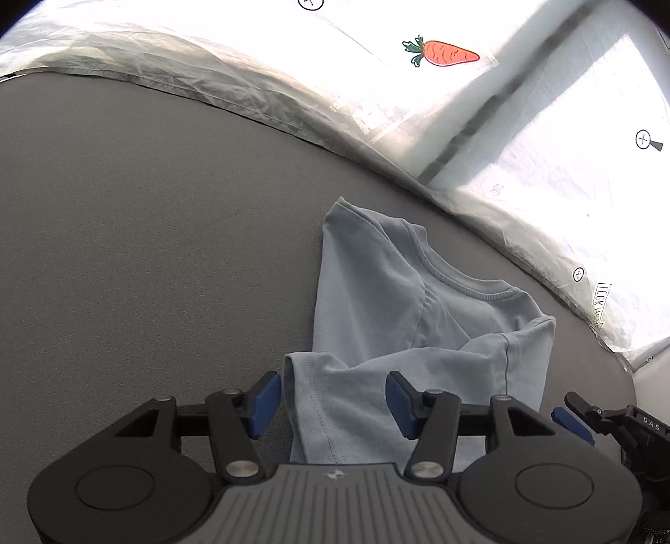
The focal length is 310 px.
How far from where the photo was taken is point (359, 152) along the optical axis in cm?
31.8

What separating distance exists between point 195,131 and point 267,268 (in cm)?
17.1

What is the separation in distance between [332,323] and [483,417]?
132mm

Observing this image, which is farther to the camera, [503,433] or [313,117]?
[313,117]

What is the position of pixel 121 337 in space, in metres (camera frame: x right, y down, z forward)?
(-0.122, 0.019, 0.149)

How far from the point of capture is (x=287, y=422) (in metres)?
0.172

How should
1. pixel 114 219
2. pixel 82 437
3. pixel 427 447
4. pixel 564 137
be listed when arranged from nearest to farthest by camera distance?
pixel 427 447 → pixel 82 437 → pixel 114 219 → pixel 564 137

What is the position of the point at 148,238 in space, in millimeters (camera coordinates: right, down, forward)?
(-126, -45, 182)

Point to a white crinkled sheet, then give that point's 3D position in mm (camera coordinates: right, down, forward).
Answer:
[524, 147], at (213, -177, 272)

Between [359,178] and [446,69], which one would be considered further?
[359,178]

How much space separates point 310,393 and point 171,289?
0.106 m

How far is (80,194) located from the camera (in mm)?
168

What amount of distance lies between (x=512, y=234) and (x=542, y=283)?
120 millimetres

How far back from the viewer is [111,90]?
22.5 centimetres

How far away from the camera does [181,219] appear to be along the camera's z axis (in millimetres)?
201

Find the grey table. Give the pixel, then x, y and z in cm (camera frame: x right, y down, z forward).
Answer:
(147, 251), at (-12.4, -3.5, 17.9)

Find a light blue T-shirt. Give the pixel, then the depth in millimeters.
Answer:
(377, 301), 223 millimeters

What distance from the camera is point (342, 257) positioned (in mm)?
233

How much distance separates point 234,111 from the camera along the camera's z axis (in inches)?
11.10

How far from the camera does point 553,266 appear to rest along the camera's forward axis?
42.3 cm
